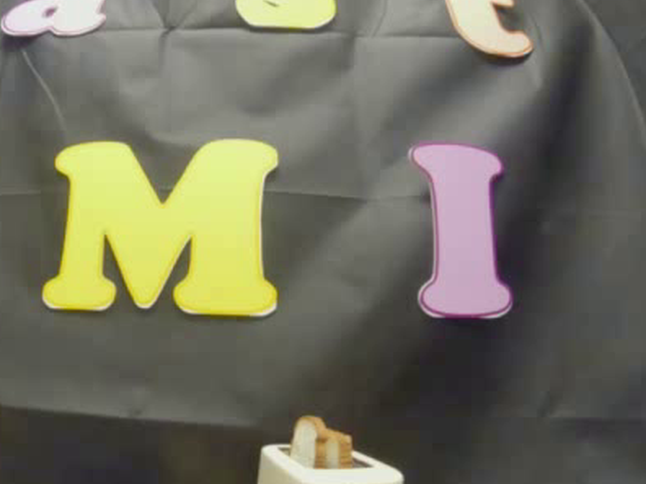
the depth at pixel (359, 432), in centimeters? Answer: about 74.3 centimeters
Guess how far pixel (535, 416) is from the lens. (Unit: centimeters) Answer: about 78.1 centimeters
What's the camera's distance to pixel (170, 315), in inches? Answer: about 29.6 inches
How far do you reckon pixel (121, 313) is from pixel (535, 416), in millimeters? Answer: about 701 millimeters
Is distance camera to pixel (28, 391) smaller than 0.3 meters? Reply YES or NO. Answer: NO
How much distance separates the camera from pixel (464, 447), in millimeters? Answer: about 759 millimeters
